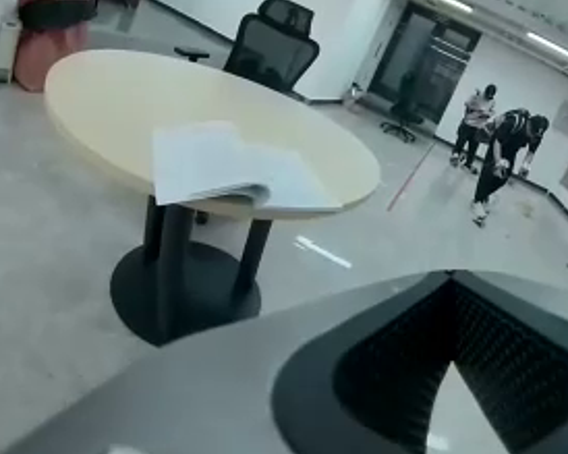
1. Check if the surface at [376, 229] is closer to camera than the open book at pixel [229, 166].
no
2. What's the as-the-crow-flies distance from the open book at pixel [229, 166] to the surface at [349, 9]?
around 4.35 meters
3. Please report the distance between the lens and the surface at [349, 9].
around 3.73 meters
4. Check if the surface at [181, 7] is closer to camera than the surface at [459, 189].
no
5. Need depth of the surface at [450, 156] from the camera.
around 4.66 meters
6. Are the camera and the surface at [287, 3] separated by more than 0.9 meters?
yes
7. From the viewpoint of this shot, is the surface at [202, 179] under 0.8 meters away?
yes
